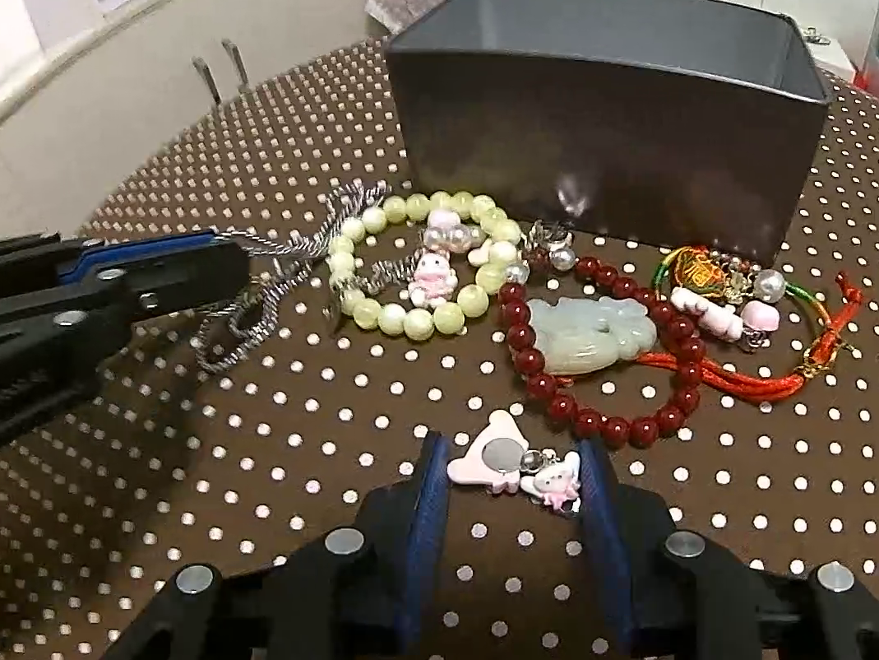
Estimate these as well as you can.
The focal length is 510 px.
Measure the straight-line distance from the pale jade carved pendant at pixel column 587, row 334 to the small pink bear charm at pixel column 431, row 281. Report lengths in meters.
0.054 m
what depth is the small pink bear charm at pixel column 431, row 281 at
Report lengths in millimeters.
160 mm
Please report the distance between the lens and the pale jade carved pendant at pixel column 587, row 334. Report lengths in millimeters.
137 mm
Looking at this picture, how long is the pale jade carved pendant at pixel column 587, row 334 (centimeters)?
3.4 cm
